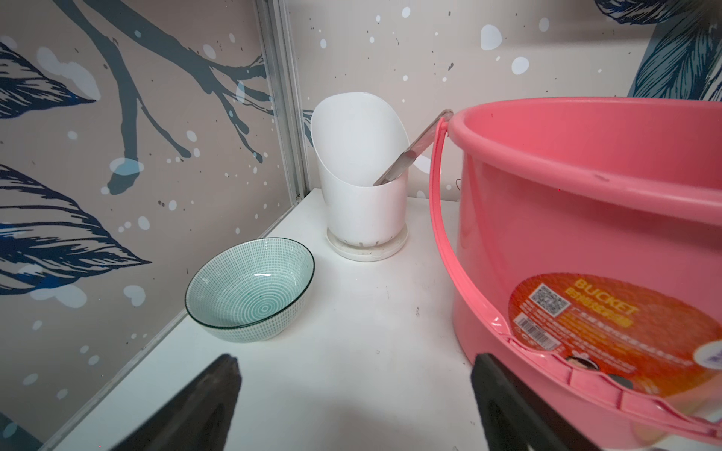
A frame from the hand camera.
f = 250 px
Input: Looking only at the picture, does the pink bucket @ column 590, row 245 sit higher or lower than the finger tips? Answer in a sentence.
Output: The pink bucket @ column 590, row 245 is higher in the picture.
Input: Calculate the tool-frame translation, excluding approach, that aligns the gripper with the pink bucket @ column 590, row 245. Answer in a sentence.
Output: It's 3.8 inches right and 1.3 inches up in the gripper's frame.
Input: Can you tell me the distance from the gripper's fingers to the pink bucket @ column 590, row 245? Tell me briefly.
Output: approx 4.1 inches
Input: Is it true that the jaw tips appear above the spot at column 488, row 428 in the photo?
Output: Yes.
